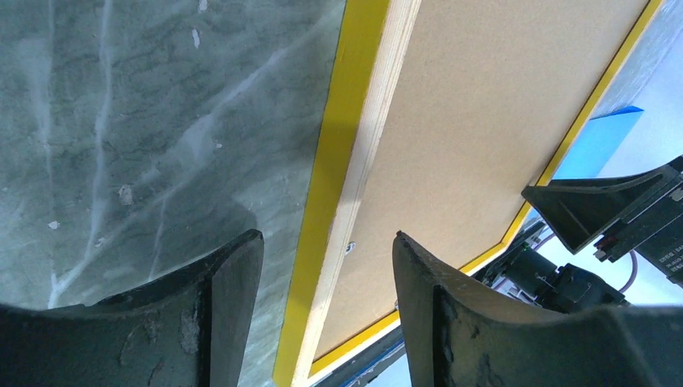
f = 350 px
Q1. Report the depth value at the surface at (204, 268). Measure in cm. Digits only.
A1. 10

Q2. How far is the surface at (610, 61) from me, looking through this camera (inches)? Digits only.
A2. 13

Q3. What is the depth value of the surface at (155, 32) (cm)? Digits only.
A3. 9

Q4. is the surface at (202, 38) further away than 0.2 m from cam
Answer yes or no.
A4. No.

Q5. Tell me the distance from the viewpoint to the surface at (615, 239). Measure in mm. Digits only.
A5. 305

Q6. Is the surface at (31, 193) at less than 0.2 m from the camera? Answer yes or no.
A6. Yes.

